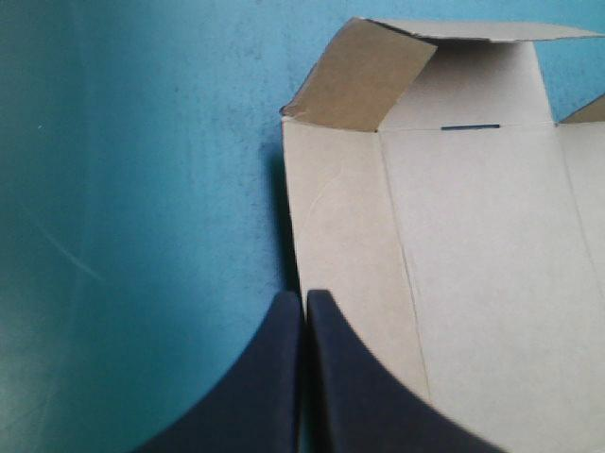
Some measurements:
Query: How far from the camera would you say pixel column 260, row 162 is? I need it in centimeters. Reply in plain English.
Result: 37.1 centimetres.
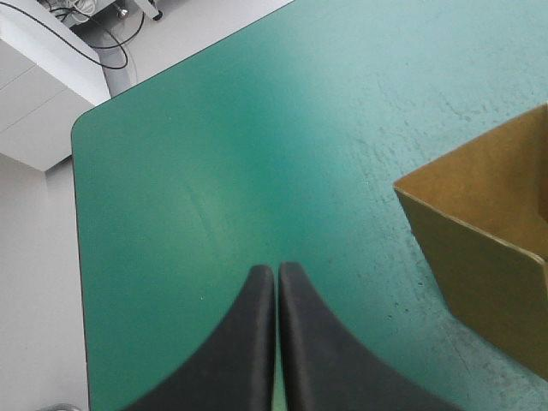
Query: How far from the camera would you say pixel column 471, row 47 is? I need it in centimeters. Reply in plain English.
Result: 49.8 centimetres.
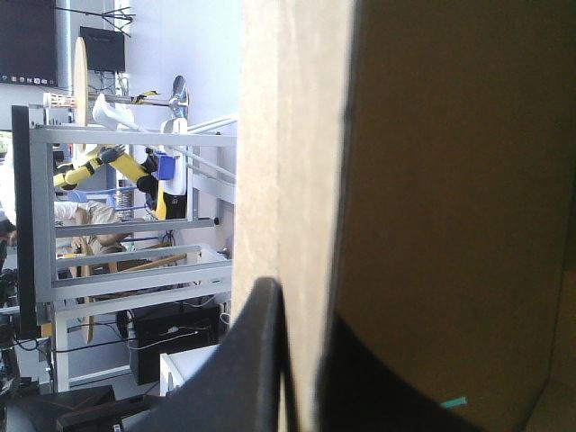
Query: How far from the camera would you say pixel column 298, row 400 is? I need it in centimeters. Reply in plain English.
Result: 8.3 centimetres.
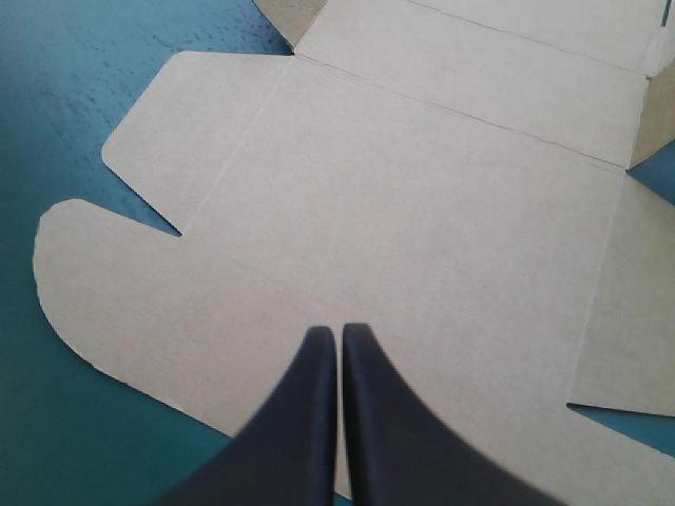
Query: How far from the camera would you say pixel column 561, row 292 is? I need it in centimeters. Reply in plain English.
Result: 36.0 centimetres.
